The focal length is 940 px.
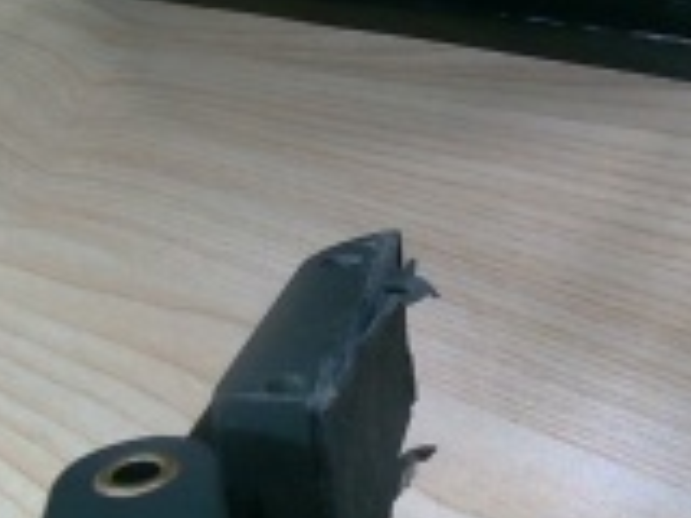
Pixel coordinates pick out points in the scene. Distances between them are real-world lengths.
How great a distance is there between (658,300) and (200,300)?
0.113 meters

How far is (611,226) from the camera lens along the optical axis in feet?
0.623

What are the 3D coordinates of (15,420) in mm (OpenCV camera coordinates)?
(-77, 39, 249)

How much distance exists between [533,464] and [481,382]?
0.021 meters

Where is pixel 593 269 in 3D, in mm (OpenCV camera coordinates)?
(51, 2, 187)

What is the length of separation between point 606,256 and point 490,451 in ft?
0.151

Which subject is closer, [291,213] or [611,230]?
[611,230]

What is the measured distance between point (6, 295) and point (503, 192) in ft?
0.472

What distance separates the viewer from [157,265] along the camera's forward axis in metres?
0.253

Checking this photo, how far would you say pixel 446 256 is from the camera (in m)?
0.208

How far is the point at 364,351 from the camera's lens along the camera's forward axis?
0.268 feet

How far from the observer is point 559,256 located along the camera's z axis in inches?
7.59

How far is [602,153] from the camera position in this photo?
20.1 cm

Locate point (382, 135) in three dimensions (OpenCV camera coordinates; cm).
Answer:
(1.0, -3.1, 23.8)

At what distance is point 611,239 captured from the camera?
0.617 ft

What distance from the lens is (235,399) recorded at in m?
0.073

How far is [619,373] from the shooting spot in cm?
17.2

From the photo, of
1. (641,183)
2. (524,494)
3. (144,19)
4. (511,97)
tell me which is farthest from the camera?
(144,19)

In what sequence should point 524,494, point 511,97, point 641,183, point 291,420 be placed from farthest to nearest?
point 511,97 > point 641,183 > point 524,494 > point 291,420

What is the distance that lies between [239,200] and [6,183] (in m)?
0.091

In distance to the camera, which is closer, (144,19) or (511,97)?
(511,97)

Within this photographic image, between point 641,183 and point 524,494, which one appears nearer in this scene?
point 524,494

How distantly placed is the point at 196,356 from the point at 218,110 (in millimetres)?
79
